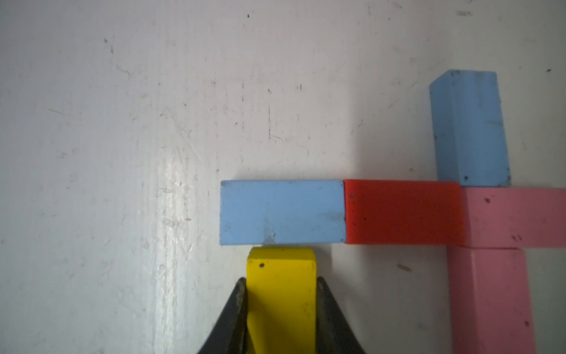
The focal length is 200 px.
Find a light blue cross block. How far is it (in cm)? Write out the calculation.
Position in the image: (470, 129)
Opposite edges: (463, 70), (475, 186)
Size in pixels = sqrt((475 - 463)**2 + (186 - 70)**2) = 117 px
Actual size ~ 6.0 cm
Distance from the camera = focal length * actual size / size in pixels = 200 * 6.0 / 117 = 10.3 cm
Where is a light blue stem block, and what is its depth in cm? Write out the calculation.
Position in the image: (281, 213)
Opposite edges: (220, 213), (345, 212)
Size in pixels = sqrt((345 - 220)**2 + (213 - 212)**2) = 125 px
Actual size ~ 6.1 cm
Distance from the camera = focal length * actual size / size in pixels = 200 * 6.1 / 125 = 9.8 cm
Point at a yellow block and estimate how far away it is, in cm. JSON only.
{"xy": [280, 263], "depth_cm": 8.5}
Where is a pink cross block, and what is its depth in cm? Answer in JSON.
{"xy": [490, 300], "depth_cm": 9.7}
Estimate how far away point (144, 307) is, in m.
0.100
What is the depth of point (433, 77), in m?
0.124
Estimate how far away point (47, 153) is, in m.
0.107
